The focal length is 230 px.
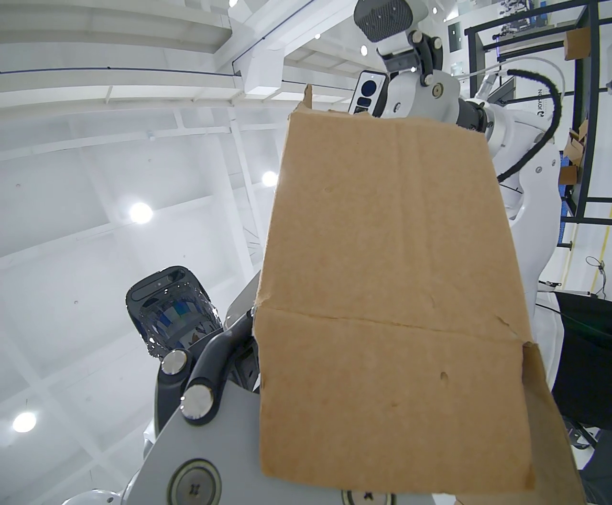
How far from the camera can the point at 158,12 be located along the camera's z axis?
217.1cm

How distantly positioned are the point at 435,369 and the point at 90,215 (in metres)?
2.997

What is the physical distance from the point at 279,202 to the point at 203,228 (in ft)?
9.581

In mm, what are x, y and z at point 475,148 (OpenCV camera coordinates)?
(60, -31, 71)

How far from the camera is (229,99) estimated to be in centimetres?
271.4

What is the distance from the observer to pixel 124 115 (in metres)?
2.328

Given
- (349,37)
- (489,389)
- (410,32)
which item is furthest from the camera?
(349,37)

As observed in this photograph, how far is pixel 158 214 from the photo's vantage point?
8.278ft

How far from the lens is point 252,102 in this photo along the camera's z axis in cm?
282.8

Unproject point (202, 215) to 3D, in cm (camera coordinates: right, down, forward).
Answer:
(-106.9, -31.6, 277.4)

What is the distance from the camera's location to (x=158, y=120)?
249.1cm

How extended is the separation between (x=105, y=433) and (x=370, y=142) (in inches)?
155.23

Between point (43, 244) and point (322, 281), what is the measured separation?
10.038ft

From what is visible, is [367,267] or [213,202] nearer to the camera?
[367,267]

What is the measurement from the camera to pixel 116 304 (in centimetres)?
245.5

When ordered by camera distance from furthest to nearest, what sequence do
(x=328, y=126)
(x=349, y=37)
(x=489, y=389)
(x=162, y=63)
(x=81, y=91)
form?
(x=349, y=37) → (x=162, y=63) → (x=81, y=91) → (x=328, y=126) → (x=489, y=389)

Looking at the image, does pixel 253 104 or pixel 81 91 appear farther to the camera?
pixel 253 104

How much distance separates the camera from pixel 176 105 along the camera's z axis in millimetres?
2461

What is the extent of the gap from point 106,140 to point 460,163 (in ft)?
9.956

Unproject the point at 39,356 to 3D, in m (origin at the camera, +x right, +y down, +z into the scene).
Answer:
(-2.477, 1.141, 2.121)

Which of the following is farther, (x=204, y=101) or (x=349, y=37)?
(x=349, y=37)

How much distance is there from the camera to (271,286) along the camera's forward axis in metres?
0.061

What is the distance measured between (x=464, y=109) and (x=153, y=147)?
2.931 m
